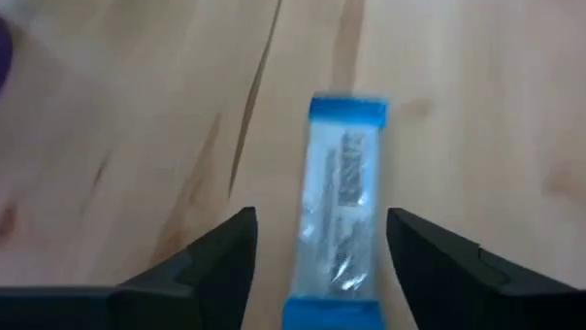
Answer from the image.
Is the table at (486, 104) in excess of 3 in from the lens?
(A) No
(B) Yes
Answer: B
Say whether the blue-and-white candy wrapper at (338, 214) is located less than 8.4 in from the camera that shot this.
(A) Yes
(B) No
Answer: A
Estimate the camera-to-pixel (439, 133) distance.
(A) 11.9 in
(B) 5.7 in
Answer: B
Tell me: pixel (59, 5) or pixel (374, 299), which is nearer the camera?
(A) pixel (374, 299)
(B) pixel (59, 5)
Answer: A
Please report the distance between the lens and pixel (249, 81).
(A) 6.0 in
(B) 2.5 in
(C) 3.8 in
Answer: A
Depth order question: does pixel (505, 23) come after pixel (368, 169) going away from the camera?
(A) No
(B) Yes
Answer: B
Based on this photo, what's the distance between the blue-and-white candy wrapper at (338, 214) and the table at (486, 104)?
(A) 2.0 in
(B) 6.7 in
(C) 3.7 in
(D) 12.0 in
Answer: C
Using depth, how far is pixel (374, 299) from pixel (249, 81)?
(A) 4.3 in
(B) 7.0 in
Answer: A
